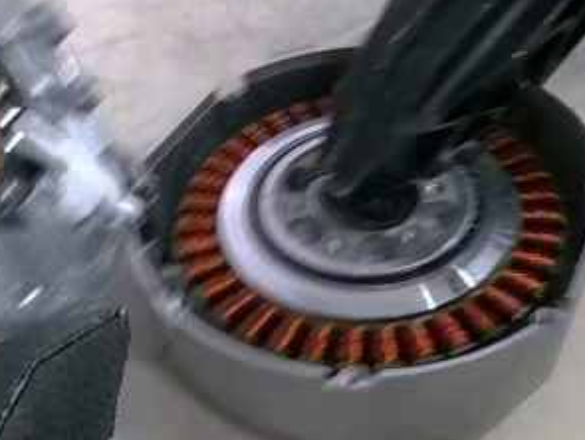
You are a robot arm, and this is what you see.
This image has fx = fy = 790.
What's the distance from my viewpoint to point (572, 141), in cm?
roughly 15.6 cm

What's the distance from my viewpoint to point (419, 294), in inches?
roughly 5.3 in

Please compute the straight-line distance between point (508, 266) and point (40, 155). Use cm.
roughly 8.1 cm

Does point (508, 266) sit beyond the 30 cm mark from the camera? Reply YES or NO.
NO

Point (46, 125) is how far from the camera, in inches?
roughly 5.0 in

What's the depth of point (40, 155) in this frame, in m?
roughly 0.126 m

